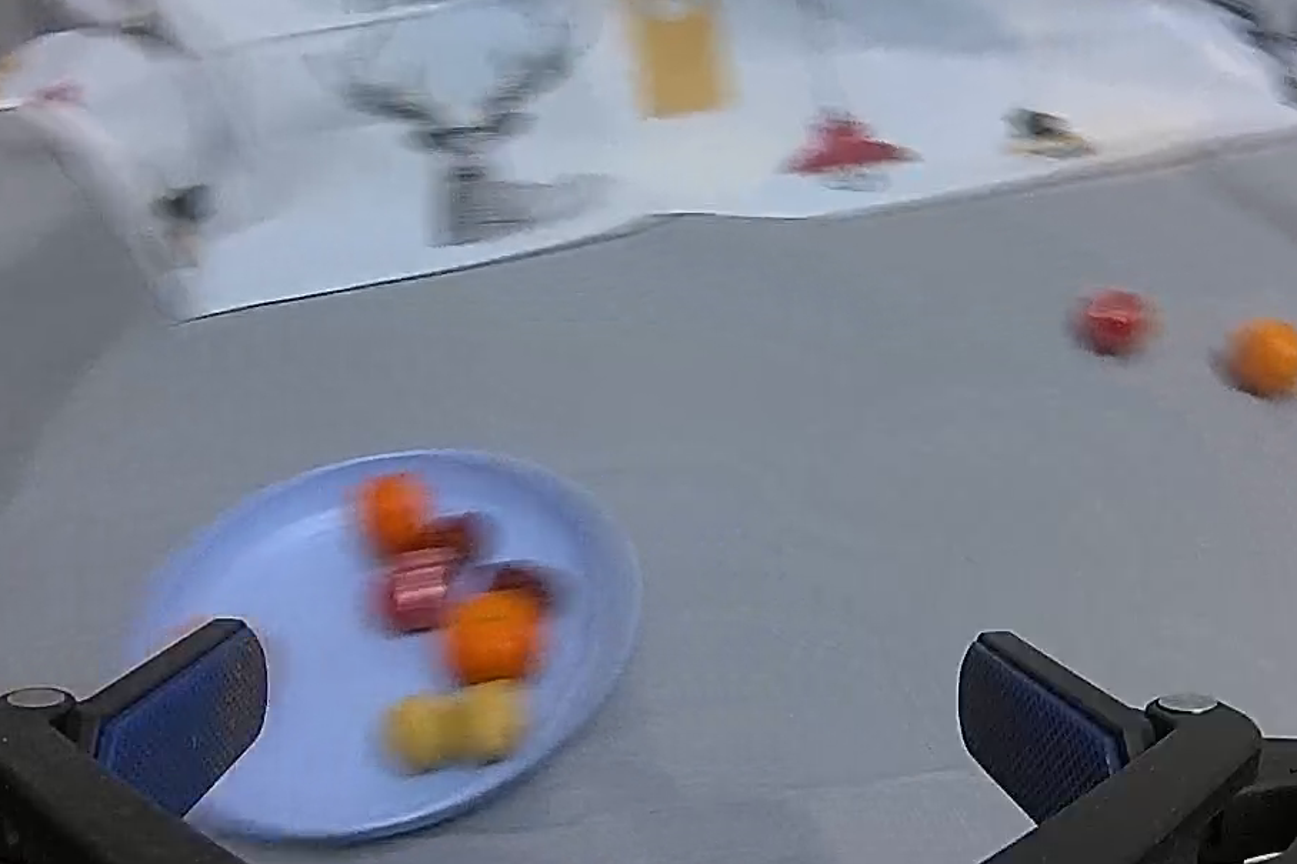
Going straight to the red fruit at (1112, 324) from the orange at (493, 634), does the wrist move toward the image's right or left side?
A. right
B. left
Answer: A. right
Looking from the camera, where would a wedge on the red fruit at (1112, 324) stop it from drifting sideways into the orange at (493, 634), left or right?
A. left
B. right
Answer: A. left
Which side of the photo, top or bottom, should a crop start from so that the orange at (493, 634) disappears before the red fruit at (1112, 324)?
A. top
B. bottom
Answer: B. bottom
